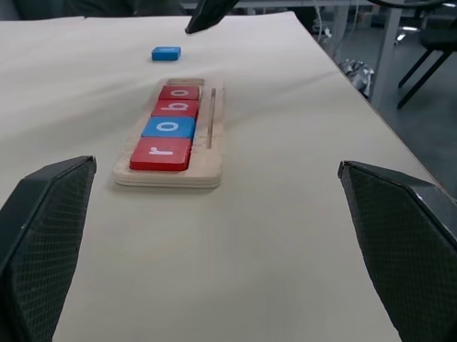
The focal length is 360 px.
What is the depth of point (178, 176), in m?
0.195
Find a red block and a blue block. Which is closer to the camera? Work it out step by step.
Red block: at (154, 153), depth ≈ 20.7 cm
Blue block: at (161, 126), depth ≈ 23.9 cm
Depths: 20.7 < 23.9
Answer: red block
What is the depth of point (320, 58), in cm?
40.8
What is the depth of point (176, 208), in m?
0.182
